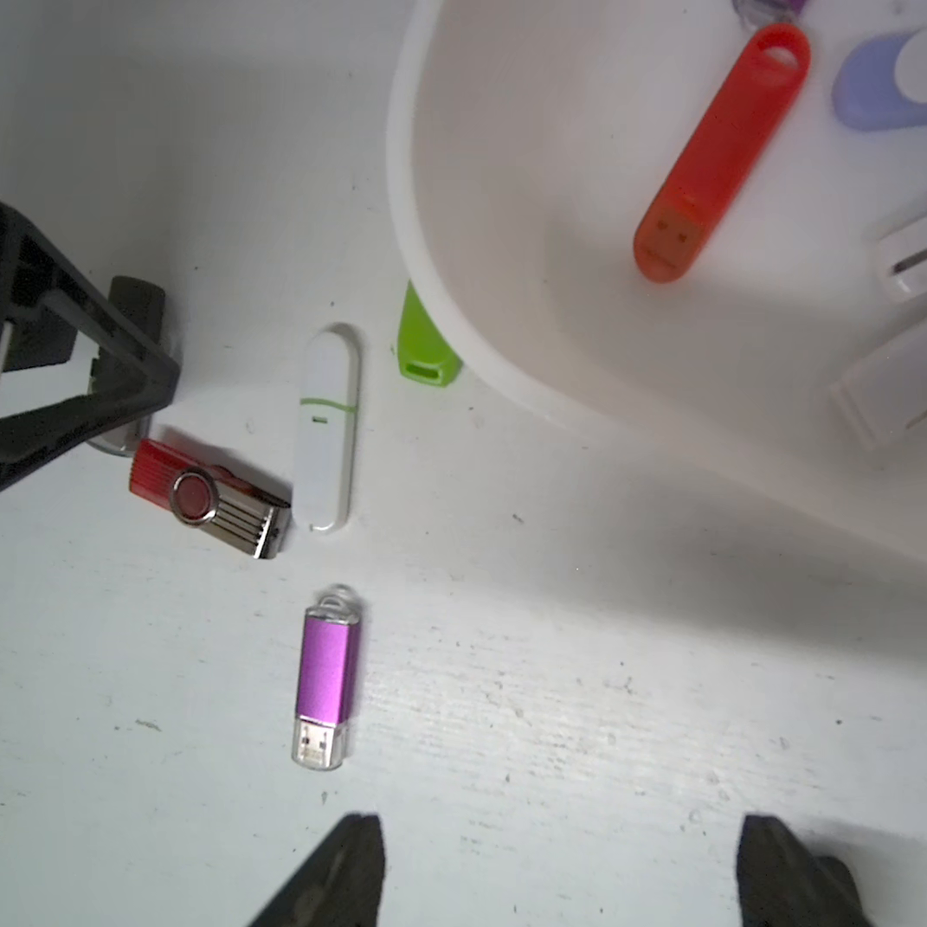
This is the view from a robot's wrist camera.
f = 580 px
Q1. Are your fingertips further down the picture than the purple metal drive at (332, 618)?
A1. Yes.

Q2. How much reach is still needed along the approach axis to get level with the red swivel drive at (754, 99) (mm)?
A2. Close to 116 millimeters.

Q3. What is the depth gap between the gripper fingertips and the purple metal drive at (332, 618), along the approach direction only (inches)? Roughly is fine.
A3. That'd be 4 inches.

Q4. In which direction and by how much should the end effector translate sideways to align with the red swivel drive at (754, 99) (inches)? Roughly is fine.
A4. 2 inches to the right or so.

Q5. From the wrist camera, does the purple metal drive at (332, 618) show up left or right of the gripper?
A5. For the purple metal drive at (332, 618), it's left.

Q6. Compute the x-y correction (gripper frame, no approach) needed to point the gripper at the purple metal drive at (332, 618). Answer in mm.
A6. You'd move 68 millimeters to the left and 22 millimeters down.

